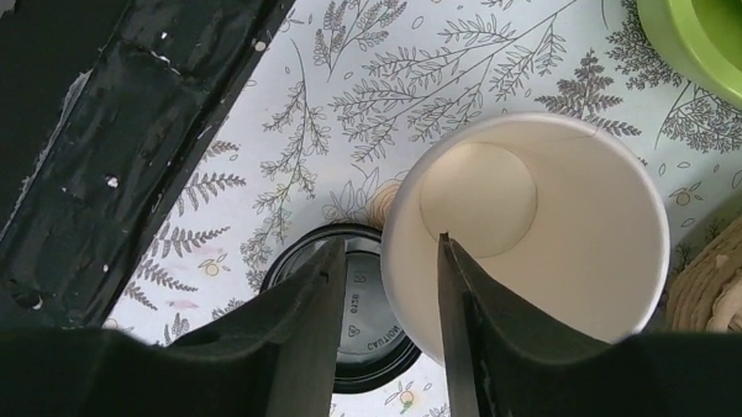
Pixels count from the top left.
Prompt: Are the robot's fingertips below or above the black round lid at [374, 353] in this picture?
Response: Above

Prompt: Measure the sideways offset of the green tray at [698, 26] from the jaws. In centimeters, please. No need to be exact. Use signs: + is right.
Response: 12

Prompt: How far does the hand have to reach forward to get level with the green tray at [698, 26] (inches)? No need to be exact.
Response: 3

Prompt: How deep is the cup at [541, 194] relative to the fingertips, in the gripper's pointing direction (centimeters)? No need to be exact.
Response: 8

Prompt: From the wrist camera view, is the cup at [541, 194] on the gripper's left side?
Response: Nope

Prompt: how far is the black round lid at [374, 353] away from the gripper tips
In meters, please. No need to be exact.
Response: 0.14

